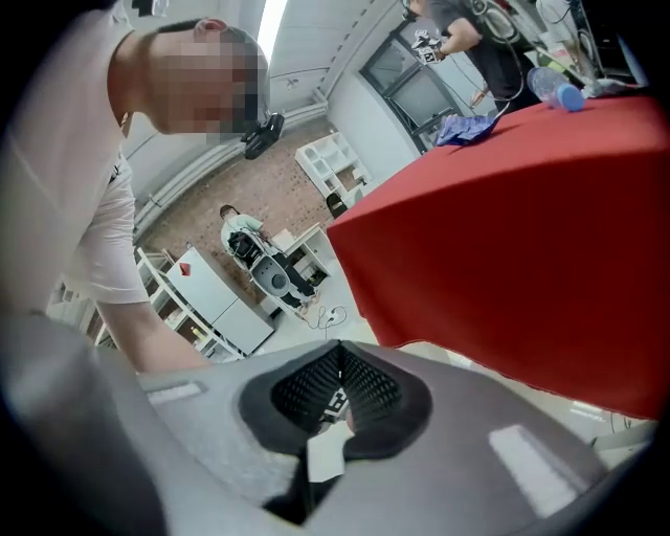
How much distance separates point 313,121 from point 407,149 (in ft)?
6.52

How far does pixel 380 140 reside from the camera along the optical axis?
237.7cm

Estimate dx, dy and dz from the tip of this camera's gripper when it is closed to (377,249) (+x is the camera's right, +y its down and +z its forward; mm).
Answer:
(57, -72, 88)

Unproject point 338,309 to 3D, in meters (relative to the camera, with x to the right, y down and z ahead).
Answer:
(0.008, 0.432, 1.508)

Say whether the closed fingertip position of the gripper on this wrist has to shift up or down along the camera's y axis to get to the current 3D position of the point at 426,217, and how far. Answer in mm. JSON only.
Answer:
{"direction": "up", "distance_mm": 90}

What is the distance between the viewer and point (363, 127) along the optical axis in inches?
92.95

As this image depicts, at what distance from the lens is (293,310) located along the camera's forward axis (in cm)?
198.3

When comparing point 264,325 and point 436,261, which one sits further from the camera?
point 264,325

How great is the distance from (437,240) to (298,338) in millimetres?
1699

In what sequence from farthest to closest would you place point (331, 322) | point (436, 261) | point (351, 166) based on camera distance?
1. point (351, 166)
2. point (331, 322)
3. point (436, 261)

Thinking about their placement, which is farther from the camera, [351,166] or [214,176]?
[351,166]

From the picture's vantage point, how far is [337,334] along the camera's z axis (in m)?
1.24

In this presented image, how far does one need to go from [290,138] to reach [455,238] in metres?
3.45

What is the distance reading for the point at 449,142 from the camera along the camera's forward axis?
6.54 inches

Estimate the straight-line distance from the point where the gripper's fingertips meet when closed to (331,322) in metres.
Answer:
1.38

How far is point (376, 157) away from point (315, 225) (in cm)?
191.9

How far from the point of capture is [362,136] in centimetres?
252.0

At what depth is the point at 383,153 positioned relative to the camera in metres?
2.52

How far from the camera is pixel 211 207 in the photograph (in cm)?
202.7

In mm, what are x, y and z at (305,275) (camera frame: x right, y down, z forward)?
(-548, 182, 2611)

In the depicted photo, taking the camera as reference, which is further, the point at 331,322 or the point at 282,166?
the point at 282,166

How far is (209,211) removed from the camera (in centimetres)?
201.9

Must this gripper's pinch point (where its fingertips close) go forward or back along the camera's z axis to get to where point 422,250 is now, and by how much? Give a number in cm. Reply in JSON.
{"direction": "forward", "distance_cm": 2.8}

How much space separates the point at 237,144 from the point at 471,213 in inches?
117.37

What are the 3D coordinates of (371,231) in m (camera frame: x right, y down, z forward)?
(0.039, -0.039, 0.182)

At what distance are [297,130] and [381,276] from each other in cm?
356.0

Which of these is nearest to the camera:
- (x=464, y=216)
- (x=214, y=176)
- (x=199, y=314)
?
(x=464, y=216)
